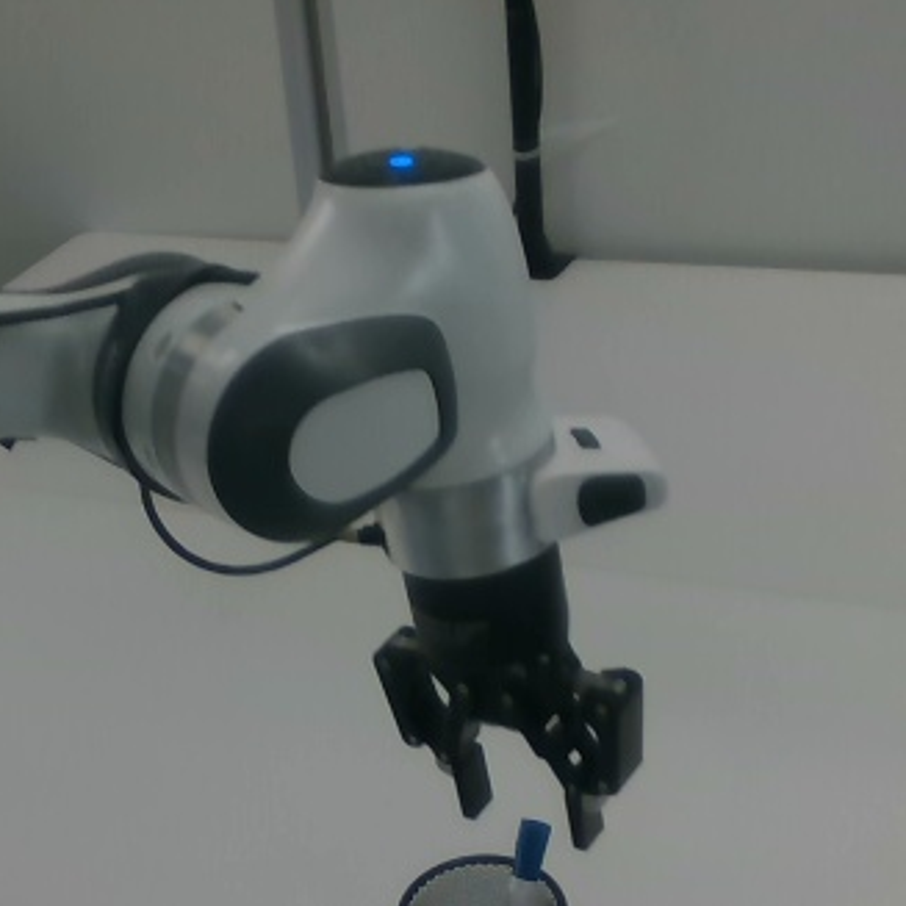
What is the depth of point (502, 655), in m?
0.774
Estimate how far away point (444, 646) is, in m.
0.781
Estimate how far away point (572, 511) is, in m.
0.744
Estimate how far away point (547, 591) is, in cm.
77.1
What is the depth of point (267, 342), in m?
0.648
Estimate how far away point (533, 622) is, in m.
0.770
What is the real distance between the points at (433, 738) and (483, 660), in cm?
10.5
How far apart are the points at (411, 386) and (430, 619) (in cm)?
14.9
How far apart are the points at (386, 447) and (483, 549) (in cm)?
9.3
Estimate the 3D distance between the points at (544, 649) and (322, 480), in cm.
17.5
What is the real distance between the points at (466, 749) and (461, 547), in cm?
16.7
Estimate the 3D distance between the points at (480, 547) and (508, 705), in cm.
10.1
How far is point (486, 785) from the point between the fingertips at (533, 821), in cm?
3.3
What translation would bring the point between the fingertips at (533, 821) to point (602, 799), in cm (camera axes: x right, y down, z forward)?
2.9, -1.6, -3.8
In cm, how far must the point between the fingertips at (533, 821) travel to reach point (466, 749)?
5.1
